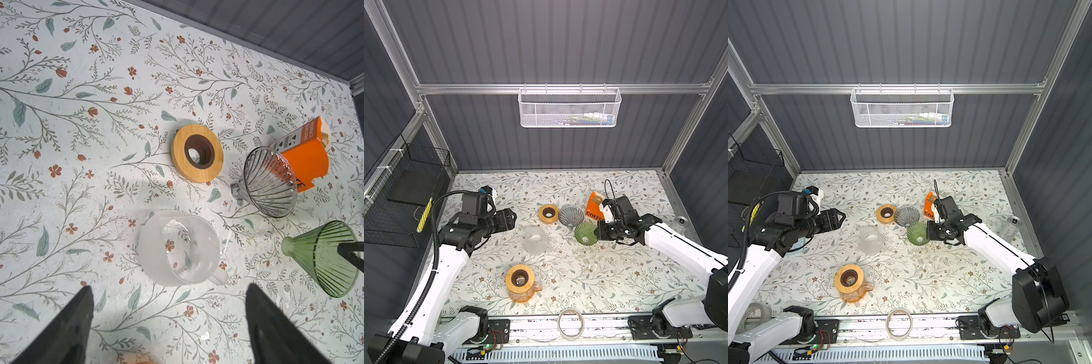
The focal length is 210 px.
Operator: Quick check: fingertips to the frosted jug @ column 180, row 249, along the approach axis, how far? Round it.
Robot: 19 centimeters
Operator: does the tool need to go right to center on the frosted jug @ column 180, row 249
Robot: yep
